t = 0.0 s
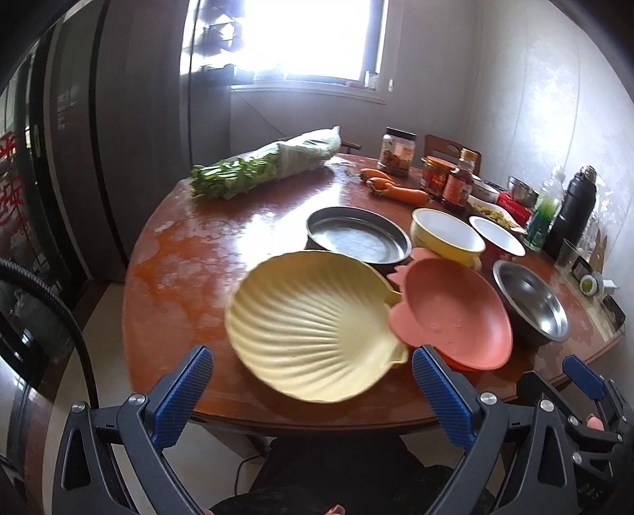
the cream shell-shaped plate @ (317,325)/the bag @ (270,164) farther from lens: the bag
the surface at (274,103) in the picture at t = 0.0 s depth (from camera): 114.1 centimetres
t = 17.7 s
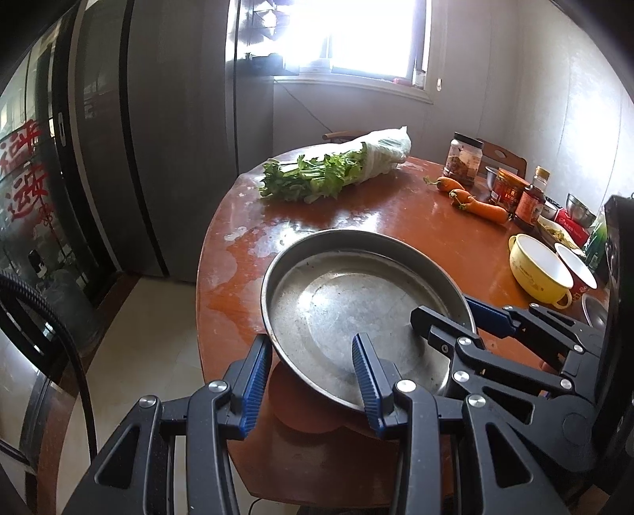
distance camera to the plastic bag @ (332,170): 30.5 centimetres
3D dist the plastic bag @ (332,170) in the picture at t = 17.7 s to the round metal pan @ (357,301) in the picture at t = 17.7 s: 21.4 centimetres
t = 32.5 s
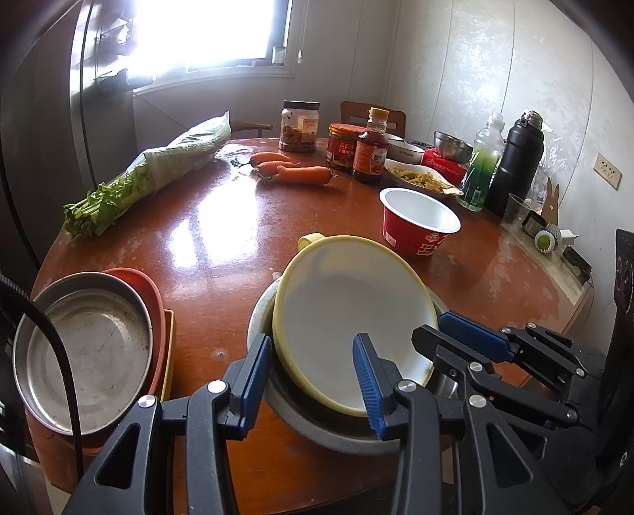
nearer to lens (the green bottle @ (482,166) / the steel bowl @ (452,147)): the green bottle
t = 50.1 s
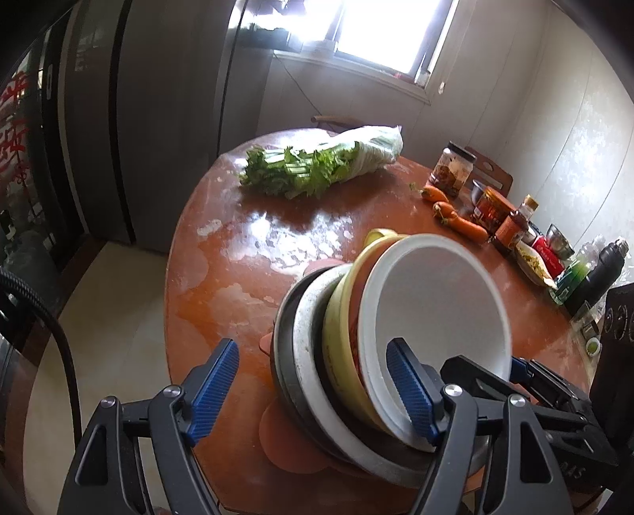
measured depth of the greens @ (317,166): 28.6 centimetres
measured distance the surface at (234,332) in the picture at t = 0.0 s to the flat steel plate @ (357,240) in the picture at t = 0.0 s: 21.5 centimetres
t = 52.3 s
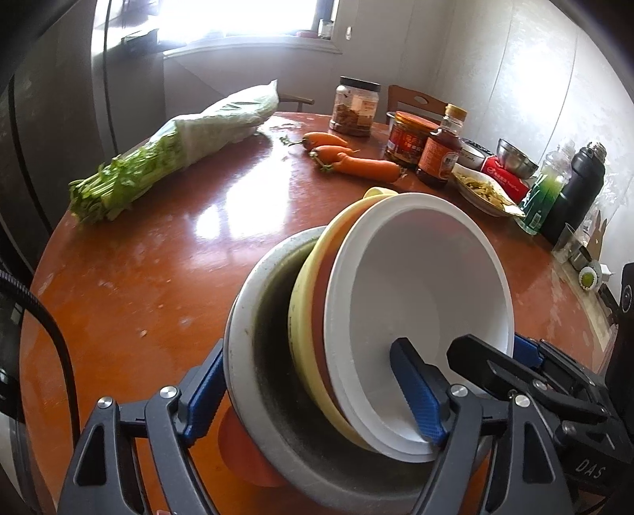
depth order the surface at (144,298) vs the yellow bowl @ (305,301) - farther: the surface at (144,298)
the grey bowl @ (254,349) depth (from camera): 8.4 centimetres
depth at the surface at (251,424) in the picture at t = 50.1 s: 13.2 centimetres
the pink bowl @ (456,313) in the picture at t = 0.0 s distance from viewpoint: 22.9 centimetres
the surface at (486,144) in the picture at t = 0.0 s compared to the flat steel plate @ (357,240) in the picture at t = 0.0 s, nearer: the flat steel plate @ (357,240) in the picture at t = 0.0 s
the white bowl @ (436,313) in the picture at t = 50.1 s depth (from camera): 14.1 centimetres
